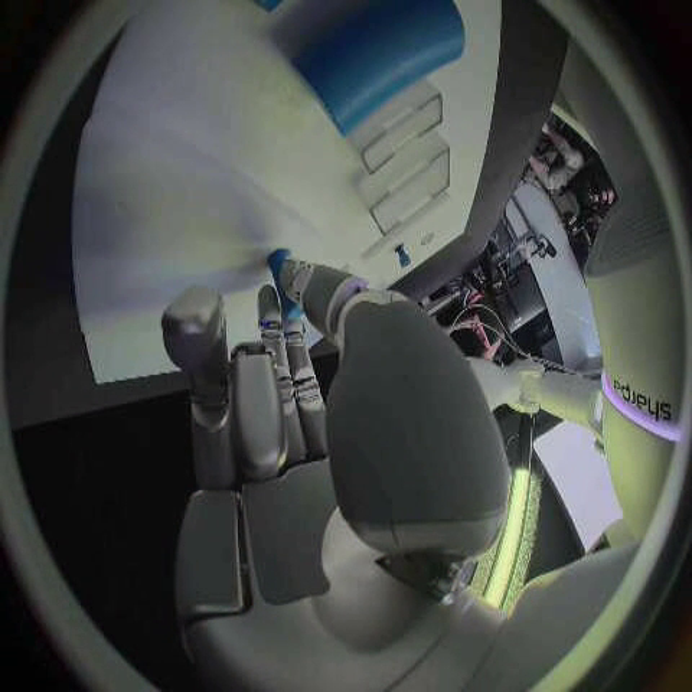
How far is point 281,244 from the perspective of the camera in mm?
132

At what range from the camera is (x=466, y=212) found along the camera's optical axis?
22.8cm

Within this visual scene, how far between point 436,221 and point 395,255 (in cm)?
6.4

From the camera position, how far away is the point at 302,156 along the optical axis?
84mm

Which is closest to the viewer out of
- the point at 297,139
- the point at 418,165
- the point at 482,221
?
the point at 297,139

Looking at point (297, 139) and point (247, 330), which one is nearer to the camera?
point (297, 139)

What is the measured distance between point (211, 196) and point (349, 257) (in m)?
0.15

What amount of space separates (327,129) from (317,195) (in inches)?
1.53

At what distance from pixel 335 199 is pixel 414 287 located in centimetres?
40.1

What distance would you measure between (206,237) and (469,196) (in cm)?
28.4

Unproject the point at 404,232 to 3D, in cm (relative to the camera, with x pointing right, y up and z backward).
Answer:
(7.0, 9.9, -19.5)

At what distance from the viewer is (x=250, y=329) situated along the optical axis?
211 millimetres

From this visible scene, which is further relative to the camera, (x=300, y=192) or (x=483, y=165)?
(x=483, y=165)

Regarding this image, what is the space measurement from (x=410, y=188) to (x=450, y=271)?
500 mm

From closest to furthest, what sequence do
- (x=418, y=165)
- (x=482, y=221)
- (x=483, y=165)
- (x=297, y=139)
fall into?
(x=297, y=139)
(x=418, y=165)
(x=483, y=165)
(x=482, y=221)

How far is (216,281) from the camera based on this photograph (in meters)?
0.12

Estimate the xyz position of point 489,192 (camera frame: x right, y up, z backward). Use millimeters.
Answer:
(217, 179, -202)

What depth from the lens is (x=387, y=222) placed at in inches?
5.55

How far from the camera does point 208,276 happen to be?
0.371 ft

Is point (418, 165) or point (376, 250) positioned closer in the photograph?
point (418, 165)

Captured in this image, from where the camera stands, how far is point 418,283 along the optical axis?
1.490 ft

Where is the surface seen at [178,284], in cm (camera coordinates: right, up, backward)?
(-11.0, 3.2, -10.1)

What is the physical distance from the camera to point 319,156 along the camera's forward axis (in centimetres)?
8.8
